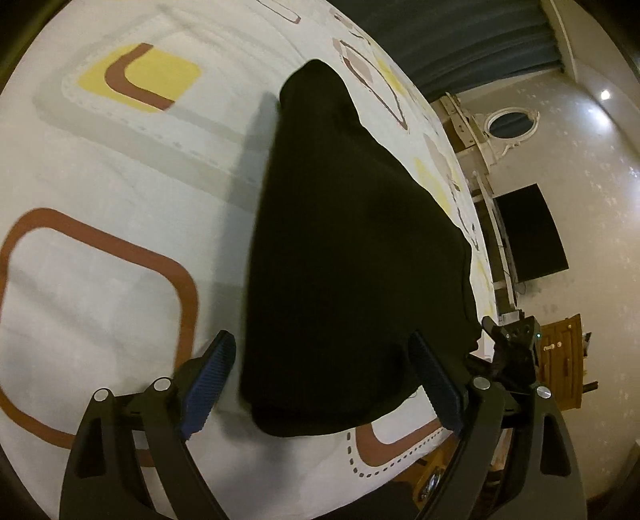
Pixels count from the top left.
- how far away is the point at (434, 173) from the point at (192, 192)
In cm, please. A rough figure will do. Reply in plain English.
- It comes to 58 centimeters.
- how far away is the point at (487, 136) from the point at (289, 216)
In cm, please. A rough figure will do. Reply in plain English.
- It comes to 315 centimeters.
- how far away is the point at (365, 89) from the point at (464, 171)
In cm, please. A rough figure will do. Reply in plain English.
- It comes to 224 centimeters.
